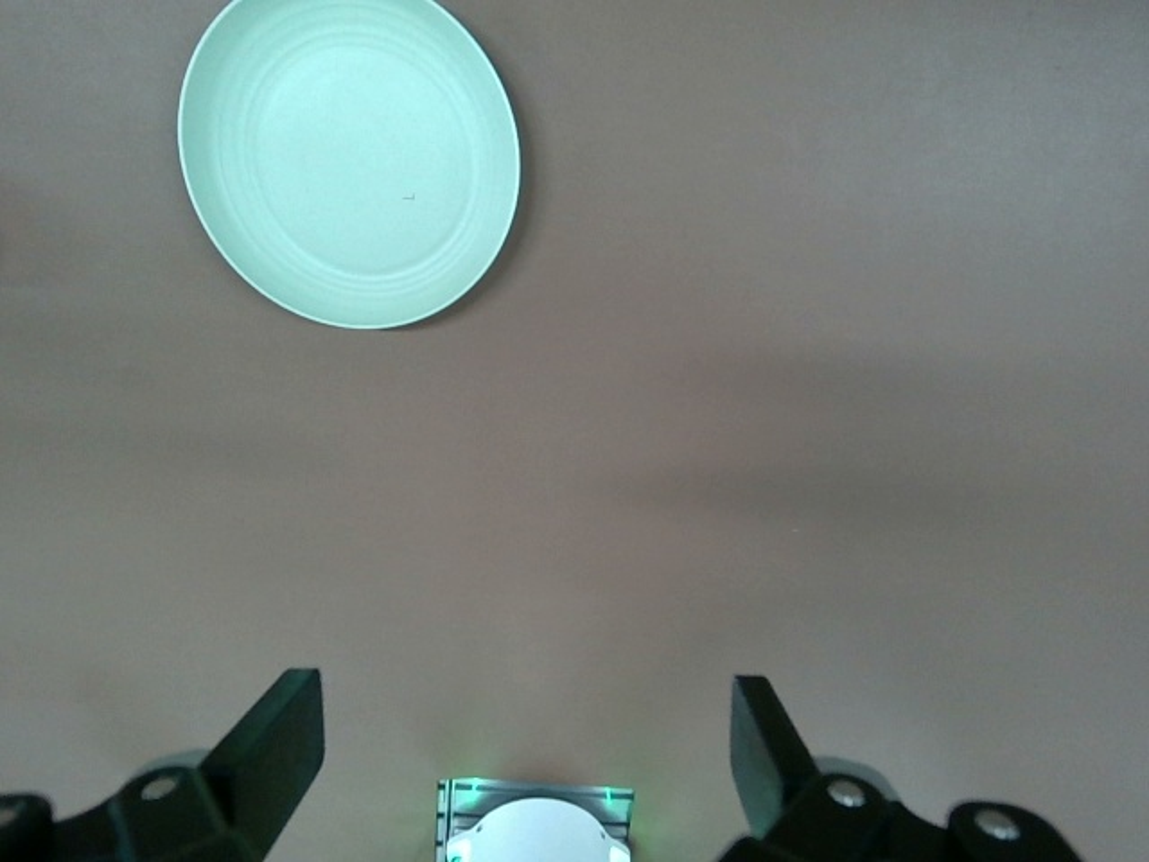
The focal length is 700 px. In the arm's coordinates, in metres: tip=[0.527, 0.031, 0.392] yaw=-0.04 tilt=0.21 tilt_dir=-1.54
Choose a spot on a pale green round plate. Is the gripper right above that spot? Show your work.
Pale green round plate: at (349, 139)
Spot straight below the gripper: (551, 349)
Error right in the image ≈ -0.138 m
Error up in the image ≈ 0.152 m
Image right, in the arm's axes = (cos(yaw), sin(yaw)) = (cos(-0.04), sin(-0.04)) = (0.999, -0.040)
Image up, in the arm's axes = (-sin(yaw), cos(yaw)) = (0.040, 0.999)
Move = error right · image right + error up · image up = -0.138 · (0.999, -0.040) + 0.152 · (0.040, 0.999) = (-0.132, 0.157) m
Goal = tip + move = (0.527, 0.031) + (-0.132, 0.157) = (0.395, 0.188) m
Length of the move = √((-0.132)² + 0.157²) = 0.205 m
Lined up (within 0.02 m)? 0.205 ≥ 0.02, so no
